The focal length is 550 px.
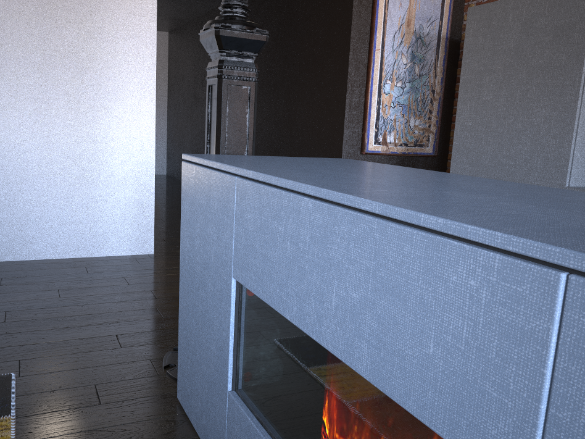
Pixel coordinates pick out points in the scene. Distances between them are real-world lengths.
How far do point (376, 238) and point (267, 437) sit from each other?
62 cm

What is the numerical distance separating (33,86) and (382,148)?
104 inches

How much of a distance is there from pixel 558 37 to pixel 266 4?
11.0 ft

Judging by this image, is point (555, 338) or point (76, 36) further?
point (76, 36)

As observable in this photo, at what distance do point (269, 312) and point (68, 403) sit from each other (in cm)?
101

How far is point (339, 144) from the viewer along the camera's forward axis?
14.7 ft

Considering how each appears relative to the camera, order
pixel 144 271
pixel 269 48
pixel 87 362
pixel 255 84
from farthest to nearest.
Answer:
pixel 269 48 > pixel 144 271 > pixel 87 362 > pixel 255 84

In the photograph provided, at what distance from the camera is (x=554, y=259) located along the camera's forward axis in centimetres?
53

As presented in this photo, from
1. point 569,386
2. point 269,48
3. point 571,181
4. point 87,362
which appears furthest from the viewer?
point 269,48

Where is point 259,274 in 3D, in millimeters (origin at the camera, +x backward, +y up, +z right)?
(-1181, -119, -71)

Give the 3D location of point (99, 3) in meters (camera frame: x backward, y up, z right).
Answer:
(-3.46, 1.36, -1.22)

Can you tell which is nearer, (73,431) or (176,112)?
(73,431)

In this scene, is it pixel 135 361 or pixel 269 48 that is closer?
pixel 135 361

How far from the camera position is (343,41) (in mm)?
4396

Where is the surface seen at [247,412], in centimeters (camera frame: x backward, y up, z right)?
(-129, -46, -11)

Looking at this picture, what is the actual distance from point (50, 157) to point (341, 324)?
10.2ft

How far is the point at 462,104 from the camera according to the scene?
3801mm

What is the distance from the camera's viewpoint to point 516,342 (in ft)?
1.87

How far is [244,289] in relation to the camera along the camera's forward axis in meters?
1.32

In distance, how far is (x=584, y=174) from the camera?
3.14 m

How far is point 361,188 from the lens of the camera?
97 centimetres

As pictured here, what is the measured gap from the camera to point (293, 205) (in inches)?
40.5

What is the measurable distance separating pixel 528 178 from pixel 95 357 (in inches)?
103
